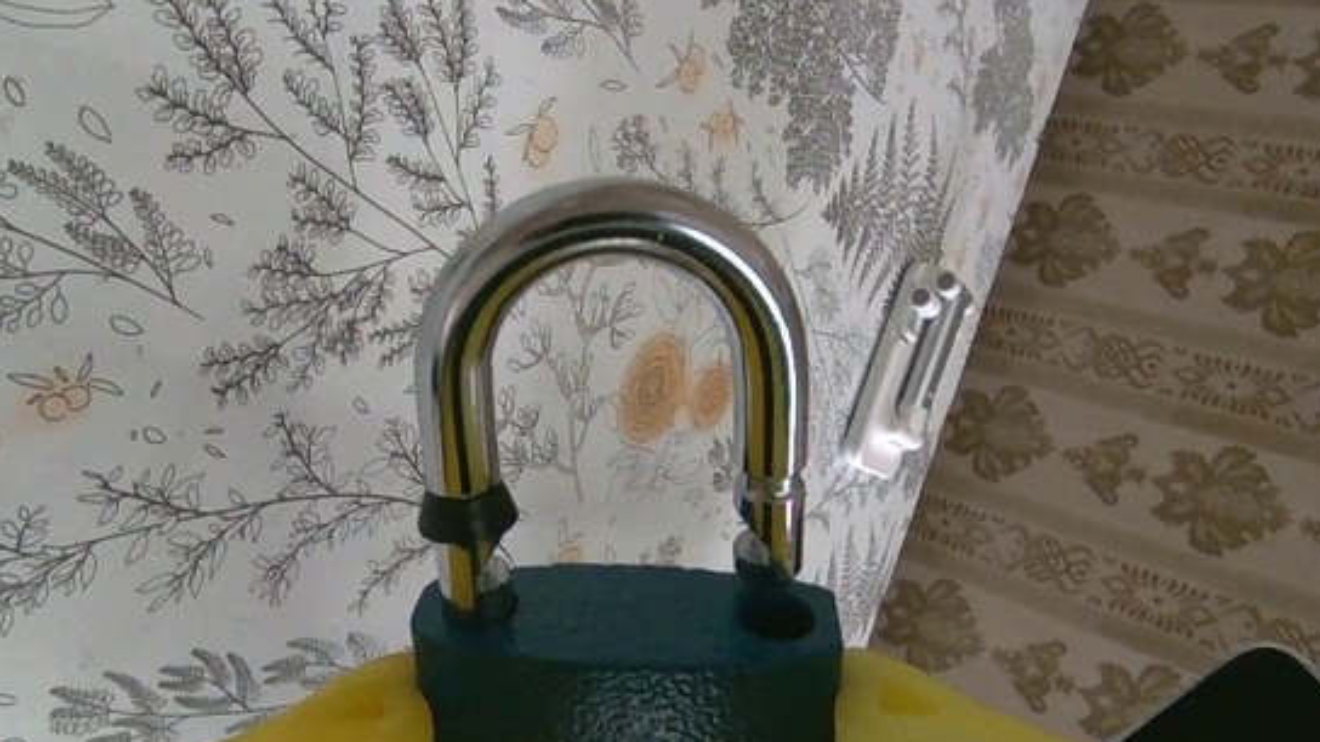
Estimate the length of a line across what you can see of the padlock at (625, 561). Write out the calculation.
True size ≈ 3.1 cm
Edge pixels: (438, 560), (799, 563)
Size in the image = √((799 − 438)² + (563 − 560)²) = 361 px
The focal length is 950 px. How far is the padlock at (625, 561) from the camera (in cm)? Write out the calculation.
Distance from the camera = focal length × true size ÷ size in the image = 950 × 3.1 ÷ 361 = 8.2 cm
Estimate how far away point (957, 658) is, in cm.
63.4
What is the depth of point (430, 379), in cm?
7.6
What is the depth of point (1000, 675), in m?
0.618
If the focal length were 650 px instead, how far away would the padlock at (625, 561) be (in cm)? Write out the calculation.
Distance from the camera = focal length × true size ÷ size in the image = 650 × 3.1 ÷ 361 = 5.6 cm
